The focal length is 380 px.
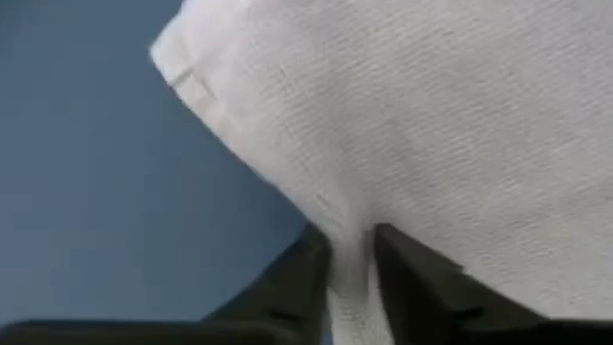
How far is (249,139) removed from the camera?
0.330 ft

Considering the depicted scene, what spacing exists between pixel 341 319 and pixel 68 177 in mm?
89

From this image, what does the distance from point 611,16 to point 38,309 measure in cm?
17.8

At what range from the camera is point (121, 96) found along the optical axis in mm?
104

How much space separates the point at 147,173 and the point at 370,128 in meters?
0.063

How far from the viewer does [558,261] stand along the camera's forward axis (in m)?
0.097

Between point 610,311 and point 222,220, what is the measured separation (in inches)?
4.31

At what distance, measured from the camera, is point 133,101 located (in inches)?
4.11

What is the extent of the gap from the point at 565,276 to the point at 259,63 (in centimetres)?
9.9

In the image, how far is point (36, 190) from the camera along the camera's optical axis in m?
0.112

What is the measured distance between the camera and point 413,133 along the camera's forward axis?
0.319ft

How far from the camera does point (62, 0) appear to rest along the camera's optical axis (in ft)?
0.335

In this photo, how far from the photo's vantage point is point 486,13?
9.0cm

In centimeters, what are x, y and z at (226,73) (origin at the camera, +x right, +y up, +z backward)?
(-2.1, 2.6, -9.9)

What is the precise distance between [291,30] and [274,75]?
1.2cm

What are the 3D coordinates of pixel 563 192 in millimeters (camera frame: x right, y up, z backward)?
(65, -5, -93)

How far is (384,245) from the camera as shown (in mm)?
93

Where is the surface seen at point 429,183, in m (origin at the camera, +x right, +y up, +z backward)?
(0.032, -0.003, -0.099)
